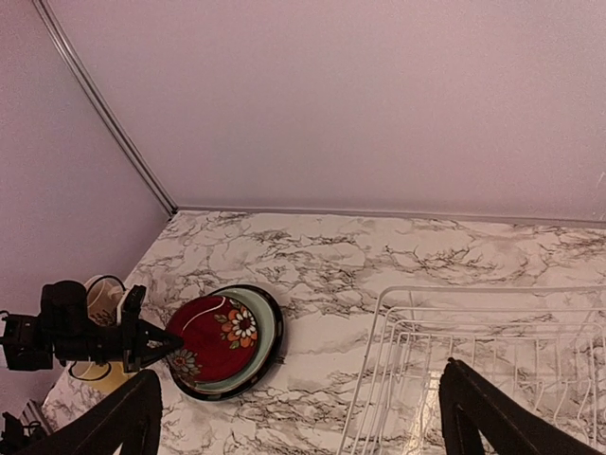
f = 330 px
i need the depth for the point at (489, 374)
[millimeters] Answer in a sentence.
The point at (489, 374) has a depth from the camera of 339 mm.
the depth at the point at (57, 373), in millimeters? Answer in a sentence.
From where the picture was taken, the point at (57, 373) is about 629 mm away.
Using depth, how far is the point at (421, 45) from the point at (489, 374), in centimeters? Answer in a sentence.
A string stretched from the point at (421, 45) to the point at (489, 374) would measure 44.7 cm.
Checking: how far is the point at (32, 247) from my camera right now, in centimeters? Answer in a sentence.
In this image, the depth of the point at (32, 247) is roughly 62.6 cm.
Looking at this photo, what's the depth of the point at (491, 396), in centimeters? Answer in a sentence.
The point at (491, 396) appears at a camera distance of 6.6 cm.
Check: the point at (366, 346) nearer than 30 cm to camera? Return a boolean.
False
